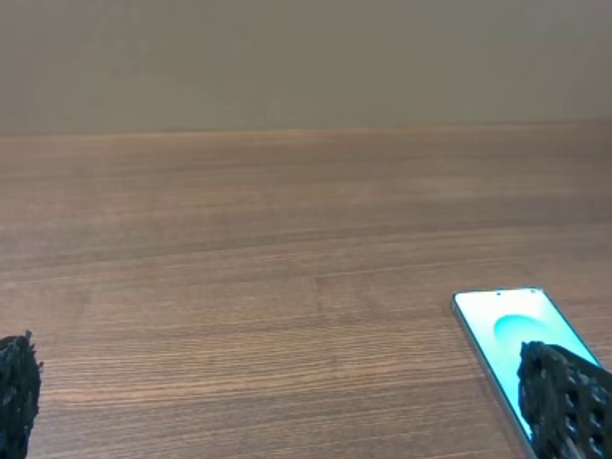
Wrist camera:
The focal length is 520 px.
Query: How far forward until the jaws are level with the phone?
A) 292 mm B) 200 mm
Result: B)
Query: Does the phone appear on the left or right relative to the tool tip?
A) right B) left
Result: A)
